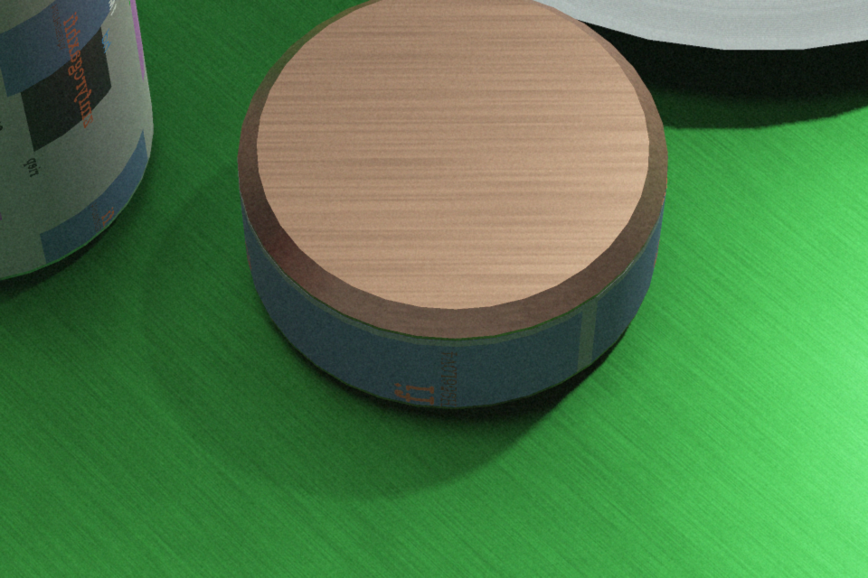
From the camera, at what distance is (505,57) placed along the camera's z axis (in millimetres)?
509

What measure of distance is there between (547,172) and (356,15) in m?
0.054

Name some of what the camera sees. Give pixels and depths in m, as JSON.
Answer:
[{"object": "can", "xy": [452, 198], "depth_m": 0.491}]

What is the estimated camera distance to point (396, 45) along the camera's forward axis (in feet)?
1.676

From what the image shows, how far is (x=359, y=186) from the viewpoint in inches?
19.38

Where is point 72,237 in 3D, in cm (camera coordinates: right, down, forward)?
(-7.3, -1.1, 51.7)

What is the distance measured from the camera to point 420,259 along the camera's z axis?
483 millimetres

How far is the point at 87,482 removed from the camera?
497mm

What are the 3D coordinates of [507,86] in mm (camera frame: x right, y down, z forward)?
(15, -40, 505)

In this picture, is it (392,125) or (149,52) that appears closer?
(392,125)

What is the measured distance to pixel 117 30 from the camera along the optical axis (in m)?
0.488

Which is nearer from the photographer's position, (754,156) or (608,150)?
(608,150)

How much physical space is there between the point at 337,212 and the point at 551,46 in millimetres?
58

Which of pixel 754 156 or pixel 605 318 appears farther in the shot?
pixel 754 156

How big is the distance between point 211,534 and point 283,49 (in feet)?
0.389

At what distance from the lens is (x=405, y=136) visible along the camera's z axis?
49.9cm

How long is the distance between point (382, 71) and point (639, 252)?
0.064 meters

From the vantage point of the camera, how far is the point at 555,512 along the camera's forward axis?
19.44 inches
